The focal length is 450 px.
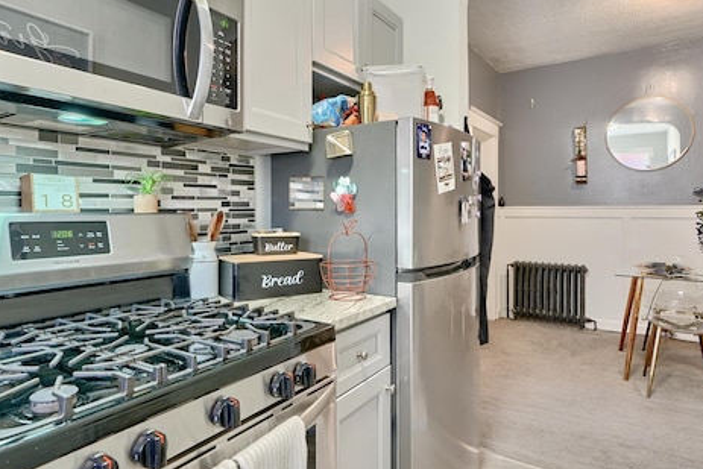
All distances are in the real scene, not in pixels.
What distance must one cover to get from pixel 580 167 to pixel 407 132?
382cm

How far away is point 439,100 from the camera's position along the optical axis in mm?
1936

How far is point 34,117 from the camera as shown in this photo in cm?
106

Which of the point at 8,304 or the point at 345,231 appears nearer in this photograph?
the point at 8,304

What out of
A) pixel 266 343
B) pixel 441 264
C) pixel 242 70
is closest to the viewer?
pixel 266 343

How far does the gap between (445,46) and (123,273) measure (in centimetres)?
169

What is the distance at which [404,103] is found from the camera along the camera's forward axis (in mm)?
1767

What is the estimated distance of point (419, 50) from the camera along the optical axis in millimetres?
2151

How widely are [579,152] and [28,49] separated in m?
4.78

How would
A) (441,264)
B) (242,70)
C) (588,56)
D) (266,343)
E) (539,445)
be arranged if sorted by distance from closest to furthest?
(266,343)
(242,70)
(441,264)
(539,445)
(588,56)

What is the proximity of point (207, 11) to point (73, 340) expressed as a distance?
823 millimetres

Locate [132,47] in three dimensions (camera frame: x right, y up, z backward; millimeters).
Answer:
(-514, 441, -1021)

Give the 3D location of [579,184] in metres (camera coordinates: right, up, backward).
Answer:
(2.35, 0.53, -4.61)

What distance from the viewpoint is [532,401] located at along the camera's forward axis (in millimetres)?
2846

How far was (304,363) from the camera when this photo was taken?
1.03 metres

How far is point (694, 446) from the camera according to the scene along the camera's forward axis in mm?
2335

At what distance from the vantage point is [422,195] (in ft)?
4.88

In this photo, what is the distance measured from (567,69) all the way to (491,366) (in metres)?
3.20

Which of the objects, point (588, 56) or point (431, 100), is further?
point (588, 56)

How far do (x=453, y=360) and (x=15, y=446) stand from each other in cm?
138

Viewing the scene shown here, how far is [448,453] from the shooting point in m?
1.69

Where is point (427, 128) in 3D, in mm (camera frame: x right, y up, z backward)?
(257, 363, -1494)
